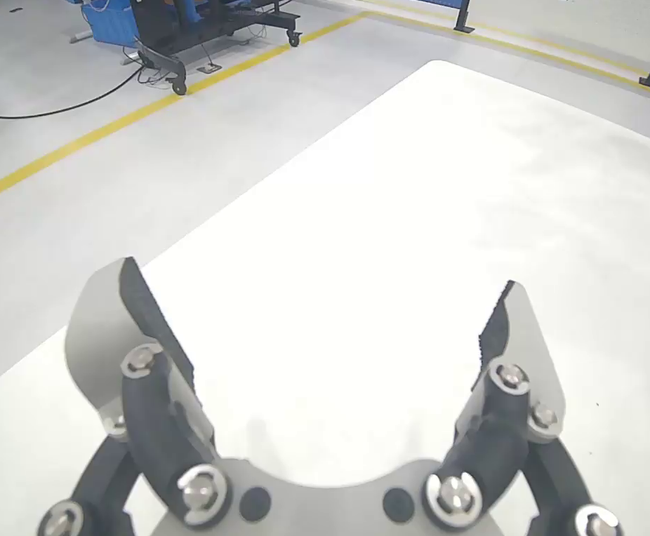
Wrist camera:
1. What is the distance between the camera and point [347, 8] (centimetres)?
Approximately 294.9 cm.
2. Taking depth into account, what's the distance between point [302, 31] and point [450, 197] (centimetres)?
Approximately 272.0 cm.
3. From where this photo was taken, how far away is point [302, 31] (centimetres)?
Approximately 251.3 cm.
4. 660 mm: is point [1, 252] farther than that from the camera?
Yes.
